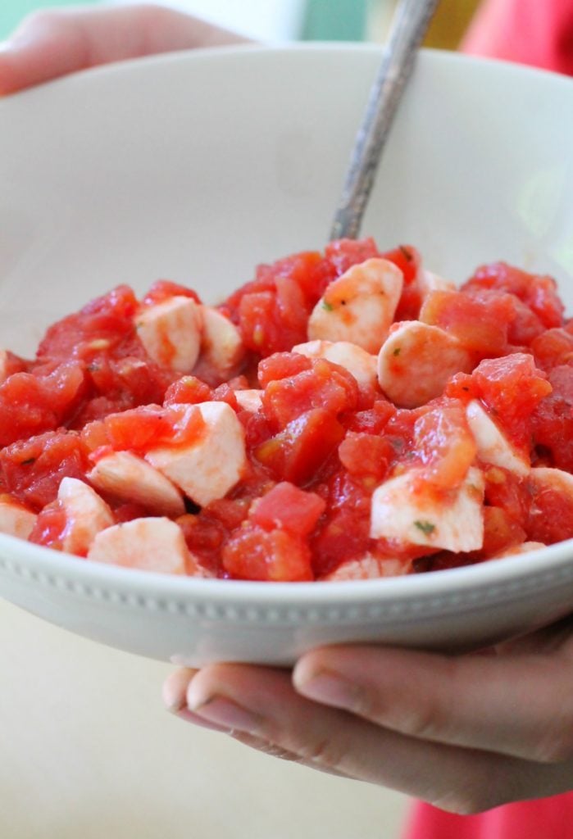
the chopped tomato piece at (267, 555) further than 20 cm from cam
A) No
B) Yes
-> B
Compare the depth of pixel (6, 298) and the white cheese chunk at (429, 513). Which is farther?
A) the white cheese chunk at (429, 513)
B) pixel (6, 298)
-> B
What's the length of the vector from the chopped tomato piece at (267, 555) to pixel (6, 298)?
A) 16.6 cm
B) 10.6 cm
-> A
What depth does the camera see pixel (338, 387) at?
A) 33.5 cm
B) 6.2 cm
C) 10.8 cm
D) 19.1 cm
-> A
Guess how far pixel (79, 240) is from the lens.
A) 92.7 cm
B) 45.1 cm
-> B
